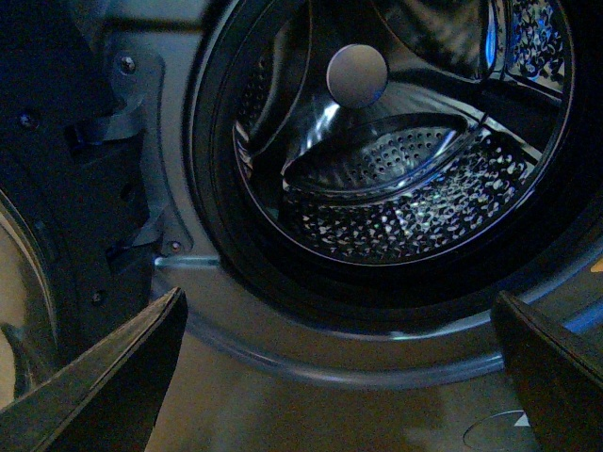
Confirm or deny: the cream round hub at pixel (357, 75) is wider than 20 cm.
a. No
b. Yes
a
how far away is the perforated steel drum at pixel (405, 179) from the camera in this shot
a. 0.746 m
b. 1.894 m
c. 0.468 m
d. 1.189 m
a
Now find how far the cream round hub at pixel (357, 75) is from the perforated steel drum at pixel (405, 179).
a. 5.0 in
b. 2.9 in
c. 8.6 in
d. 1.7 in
c
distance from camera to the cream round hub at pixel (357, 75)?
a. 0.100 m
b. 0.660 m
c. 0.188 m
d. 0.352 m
b
